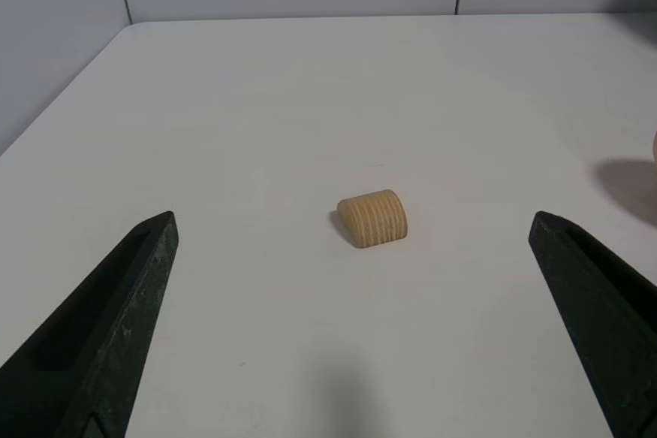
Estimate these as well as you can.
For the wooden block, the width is 3.7 centimeters.
